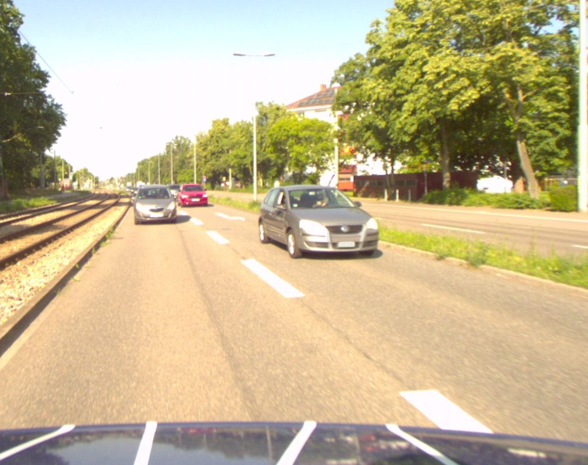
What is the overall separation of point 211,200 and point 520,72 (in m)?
22.8

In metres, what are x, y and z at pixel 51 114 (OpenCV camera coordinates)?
(-27.30, -13.17, 47.17)

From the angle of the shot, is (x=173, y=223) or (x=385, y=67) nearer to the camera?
(x=173, y=223)

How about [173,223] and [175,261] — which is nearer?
[175,261]

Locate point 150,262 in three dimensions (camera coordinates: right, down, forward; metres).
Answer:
(-3.22, 0.71, 10.10)

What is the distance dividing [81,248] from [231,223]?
30.0ft

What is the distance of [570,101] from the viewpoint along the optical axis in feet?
83.9

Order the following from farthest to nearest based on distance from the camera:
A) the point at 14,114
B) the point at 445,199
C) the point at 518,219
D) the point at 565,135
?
the point at 14,114
the point at 445,199
the point at 565,135
the point at 518,219

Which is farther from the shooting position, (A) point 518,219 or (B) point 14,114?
(B) point 14,114

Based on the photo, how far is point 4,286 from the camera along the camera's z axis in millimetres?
6723

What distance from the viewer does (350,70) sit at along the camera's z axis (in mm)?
40179

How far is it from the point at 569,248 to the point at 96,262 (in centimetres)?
1194

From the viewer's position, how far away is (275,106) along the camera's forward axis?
69688 millimetres

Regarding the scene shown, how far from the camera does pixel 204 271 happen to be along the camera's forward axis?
9.24 metres

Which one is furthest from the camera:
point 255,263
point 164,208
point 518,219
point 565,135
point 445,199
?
point 445,199

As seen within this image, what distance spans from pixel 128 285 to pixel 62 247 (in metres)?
4.74

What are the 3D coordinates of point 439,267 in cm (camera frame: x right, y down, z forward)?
(237, 59, 974)

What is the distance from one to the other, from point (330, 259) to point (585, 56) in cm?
1850

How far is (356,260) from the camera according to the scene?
1093 cm

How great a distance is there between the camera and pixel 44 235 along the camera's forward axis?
14.2 m

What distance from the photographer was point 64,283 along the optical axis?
718 centimetres

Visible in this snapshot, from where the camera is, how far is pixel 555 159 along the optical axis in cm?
2645

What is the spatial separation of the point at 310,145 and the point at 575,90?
90.3 ft
